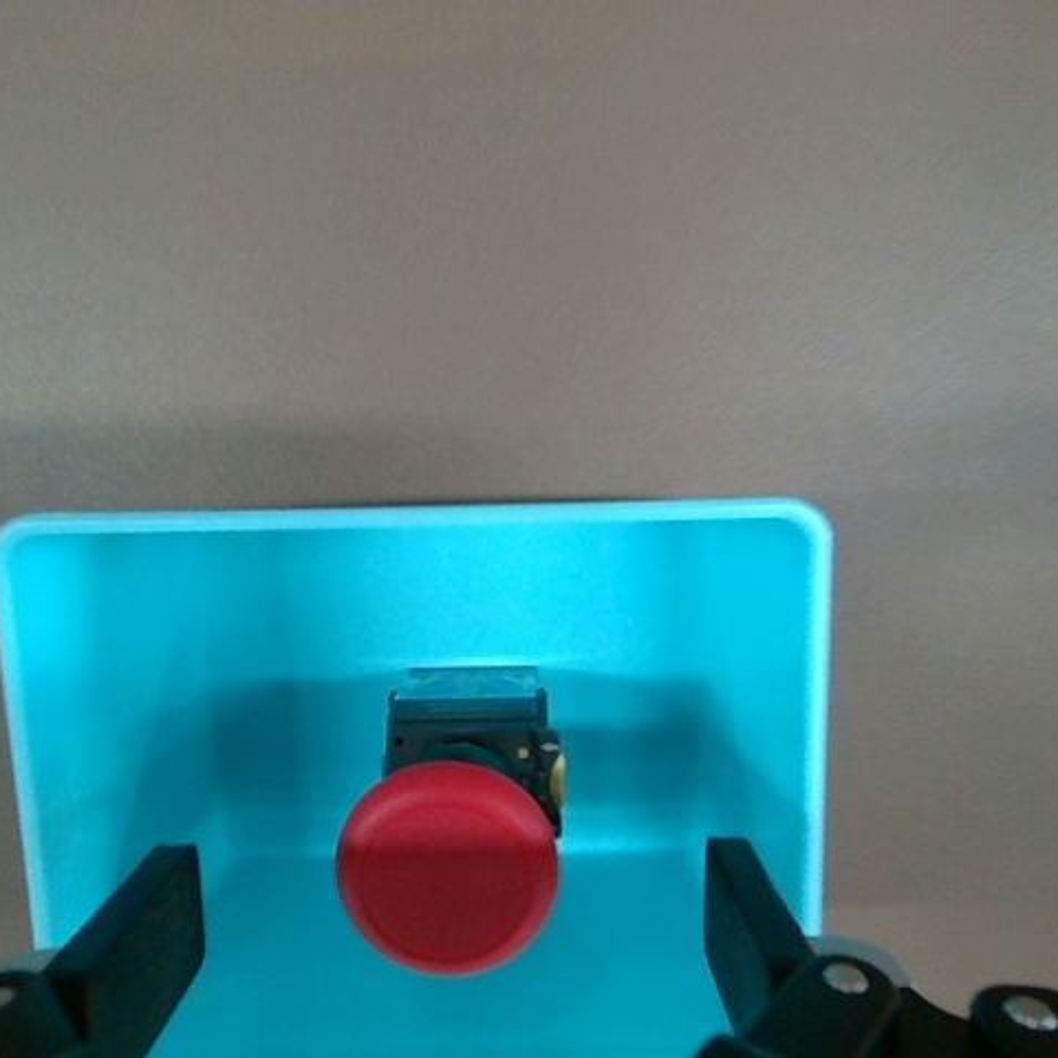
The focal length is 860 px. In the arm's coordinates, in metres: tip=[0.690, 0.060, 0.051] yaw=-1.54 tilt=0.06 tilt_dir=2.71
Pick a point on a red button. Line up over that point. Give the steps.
Red button: at (450, 869)
Going straight down, the gripper lands at: (458, 861)
Gap right in the image ≈ 0.001 m
Gap up in the image ≈ 0.008 m
Image right, in the arm's axes = (cos(yaw), sin(yaw)) = (cos(-1.54), sin(-1.54)) = (0.031, -1.000)
Image up, in the arm's axes = (-sin(yaw), cos(yaw)) = (1.000, 0.031)
Move = gap right × image right + gap up × image up = 0.001 × (0.031, -1.000) + 0.008 × (1.000, 0.031) = (0.008, -0.001) m
New position = tip + move = (0.690, 0.060) + (0.008, -0.001) = (0.698, 0.059) m
Distance to move = √(0.008² + (-0.001)²) = 0.008 m
Lined up already (within 0.02 m)? 0.008 < 0.02, so yes
